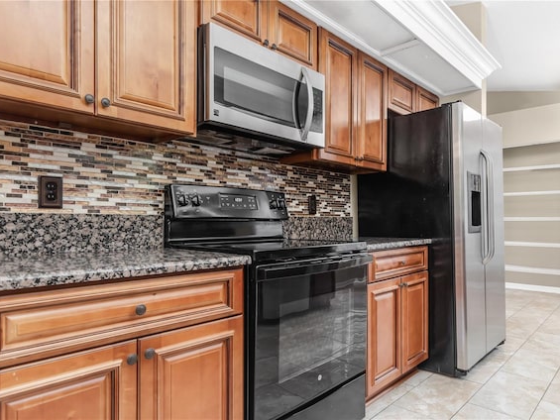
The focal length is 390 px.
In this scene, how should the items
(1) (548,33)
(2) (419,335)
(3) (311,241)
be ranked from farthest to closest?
(1) (548,33), (2) (419,335), (3) (311,241)

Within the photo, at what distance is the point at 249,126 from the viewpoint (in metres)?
1.77

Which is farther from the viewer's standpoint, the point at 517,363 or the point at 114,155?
the point at 517,363

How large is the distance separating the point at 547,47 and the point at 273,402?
4508 millimetres

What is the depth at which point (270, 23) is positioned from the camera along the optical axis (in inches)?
76.1

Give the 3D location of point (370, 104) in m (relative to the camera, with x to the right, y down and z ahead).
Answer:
(0.62, -0.72, 2.63)

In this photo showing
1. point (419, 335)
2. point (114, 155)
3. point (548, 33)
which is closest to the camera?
point (114, 155)

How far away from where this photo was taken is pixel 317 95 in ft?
7.01

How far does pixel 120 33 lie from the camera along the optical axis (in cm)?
139

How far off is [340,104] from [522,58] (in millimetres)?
3277

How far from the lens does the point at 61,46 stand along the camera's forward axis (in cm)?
127

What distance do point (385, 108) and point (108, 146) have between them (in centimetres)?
191

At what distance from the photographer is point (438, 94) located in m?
3.43

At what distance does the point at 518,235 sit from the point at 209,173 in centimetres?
514

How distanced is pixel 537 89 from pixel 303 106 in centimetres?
499

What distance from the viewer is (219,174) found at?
2097 mm

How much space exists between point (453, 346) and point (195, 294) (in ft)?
6.43

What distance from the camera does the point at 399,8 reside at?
2255 mm

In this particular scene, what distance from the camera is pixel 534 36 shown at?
376 centimetres

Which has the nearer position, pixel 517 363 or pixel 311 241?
pixel 311 241

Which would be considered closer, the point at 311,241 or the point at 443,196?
the point at 311,241

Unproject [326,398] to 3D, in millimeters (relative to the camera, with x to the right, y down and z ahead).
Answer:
(208, 841, 1712)

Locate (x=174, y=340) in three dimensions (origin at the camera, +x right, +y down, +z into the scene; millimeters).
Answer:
(-326, 405, 1211)
